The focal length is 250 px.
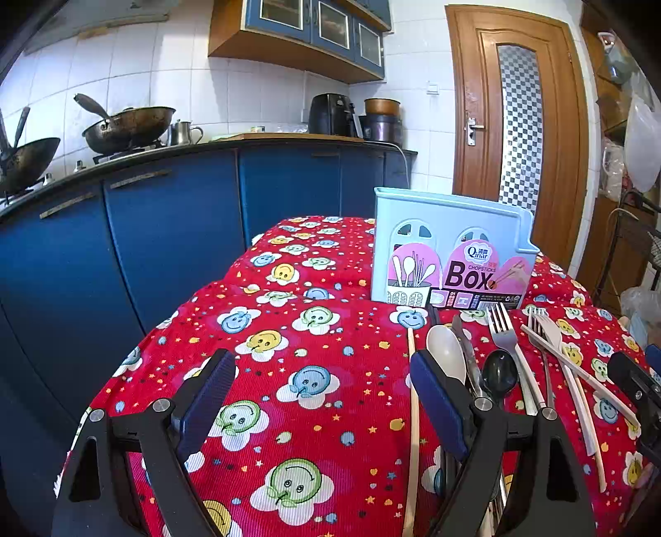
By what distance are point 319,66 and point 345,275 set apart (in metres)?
1.493

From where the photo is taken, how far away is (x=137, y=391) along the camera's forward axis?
0.136 meters

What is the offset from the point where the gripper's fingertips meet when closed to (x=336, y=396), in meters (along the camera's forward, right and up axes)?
(0.024, 0.008, -0.039)

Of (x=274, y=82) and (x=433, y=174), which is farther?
(x=433, y=174)

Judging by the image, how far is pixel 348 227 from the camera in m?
0.484

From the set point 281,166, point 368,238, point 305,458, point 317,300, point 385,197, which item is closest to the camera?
point 305,458

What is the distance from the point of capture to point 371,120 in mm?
1277

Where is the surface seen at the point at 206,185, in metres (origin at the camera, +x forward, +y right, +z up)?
(0.588, -0.312, 0.257)

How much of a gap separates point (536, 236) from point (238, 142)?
1587mm

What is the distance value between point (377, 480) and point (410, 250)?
0.612 ft

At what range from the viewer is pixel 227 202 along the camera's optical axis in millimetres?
654

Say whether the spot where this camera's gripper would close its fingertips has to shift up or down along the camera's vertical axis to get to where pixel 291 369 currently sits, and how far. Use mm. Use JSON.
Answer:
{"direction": "down", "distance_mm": 27}

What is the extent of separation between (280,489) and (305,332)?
132 millimetres

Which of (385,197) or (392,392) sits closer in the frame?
(392,392)

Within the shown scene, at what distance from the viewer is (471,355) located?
0.574 ft

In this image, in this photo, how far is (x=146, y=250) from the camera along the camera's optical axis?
1.691ft

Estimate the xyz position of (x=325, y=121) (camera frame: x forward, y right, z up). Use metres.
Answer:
(1.113, 0.004, 0.821)

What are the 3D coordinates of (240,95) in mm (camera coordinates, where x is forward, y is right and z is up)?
(969, -421, 939)

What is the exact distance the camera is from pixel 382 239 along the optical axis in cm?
23.2

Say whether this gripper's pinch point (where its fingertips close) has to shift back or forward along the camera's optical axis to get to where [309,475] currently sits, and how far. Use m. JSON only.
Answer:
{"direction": "back", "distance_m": 0.025}

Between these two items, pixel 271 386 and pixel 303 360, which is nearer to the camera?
pixel 271 386

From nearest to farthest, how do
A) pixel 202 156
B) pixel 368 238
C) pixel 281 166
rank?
pixel 368 238 < pixel 202 156 < pixel 281 166

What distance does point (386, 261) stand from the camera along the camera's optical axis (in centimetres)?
23.9

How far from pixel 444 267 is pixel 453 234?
3.3 centimetres

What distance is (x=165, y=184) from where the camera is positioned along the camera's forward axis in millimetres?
498

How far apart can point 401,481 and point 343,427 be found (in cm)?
4.8

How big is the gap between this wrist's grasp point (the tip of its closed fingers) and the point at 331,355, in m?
0.062
